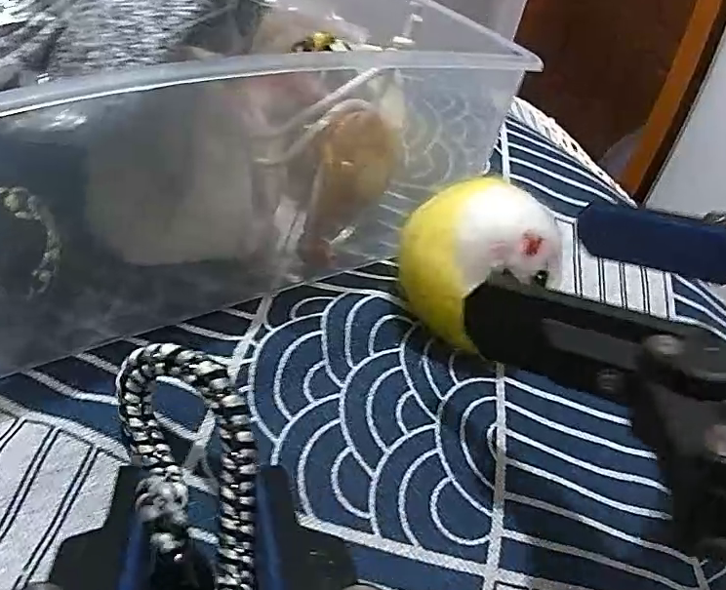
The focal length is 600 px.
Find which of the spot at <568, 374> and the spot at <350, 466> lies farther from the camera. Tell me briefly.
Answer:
Probably the spot at <350, 466>.
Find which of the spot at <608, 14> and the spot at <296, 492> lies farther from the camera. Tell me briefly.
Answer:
Probably the spot at <608, 14>.
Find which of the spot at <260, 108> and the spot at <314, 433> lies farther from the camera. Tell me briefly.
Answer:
Probably the spot at <314, 433>.
